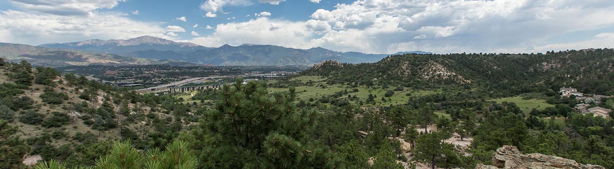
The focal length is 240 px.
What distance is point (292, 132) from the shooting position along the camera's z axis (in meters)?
6.90

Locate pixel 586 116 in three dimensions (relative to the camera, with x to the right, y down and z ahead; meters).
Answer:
(54.66, 6.18, 47.78)

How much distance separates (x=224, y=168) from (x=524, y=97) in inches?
3904

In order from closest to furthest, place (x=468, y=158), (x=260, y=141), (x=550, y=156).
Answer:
(x=260, y=141) → (x=550, y=156) → (x=468, y=158)

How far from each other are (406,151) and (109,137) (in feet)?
134

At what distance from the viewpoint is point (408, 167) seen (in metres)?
20.9

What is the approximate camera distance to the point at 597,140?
110 ft

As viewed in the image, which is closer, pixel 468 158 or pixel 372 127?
pixel 468 158

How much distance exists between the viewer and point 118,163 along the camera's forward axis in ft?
10.2

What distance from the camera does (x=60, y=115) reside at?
35.1m

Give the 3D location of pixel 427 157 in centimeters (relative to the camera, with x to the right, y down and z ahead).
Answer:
(1138, 686, 2308)

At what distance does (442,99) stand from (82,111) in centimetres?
8778

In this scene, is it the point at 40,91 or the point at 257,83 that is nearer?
the point at 257,83

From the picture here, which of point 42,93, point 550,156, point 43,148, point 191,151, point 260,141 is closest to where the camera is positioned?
point 191,151

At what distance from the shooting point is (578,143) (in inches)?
1046

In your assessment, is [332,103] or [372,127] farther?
[332,103]

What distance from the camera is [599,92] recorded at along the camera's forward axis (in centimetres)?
7481

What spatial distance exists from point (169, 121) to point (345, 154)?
40.6 meters

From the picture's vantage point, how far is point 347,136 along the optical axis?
32.0 meters

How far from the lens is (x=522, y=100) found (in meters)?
72.1

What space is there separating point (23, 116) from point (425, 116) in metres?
60.0

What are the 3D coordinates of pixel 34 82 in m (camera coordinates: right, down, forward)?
(-48.89, -0.45, 43.88)

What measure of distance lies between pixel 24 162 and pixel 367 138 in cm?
3464
